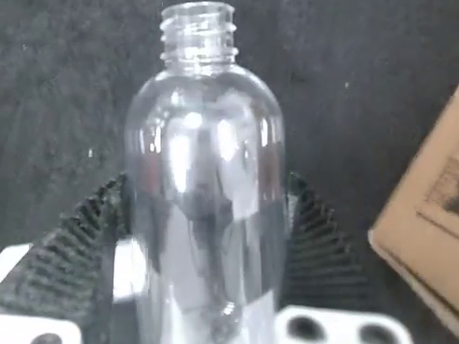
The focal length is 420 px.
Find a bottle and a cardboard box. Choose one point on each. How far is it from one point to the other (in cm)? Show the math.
Bottle: pixel (204, 133), depth ≈ 10.7 cm
Cardboard box: pixel (431, 231), depth ≈ 11.6 cm
Gap in the image plane ≈ 6.8 cm
Depth gap = 11.6 - 10.7 = 0.9 cm
Straight-line distance = √(gap in the image plane² + depth gap²) = √(6.8² + 0.9²) = 6.9 cm
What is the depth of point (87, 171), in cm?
13.7
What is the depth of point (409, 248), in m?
0.121
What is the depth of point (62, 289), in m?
0.088
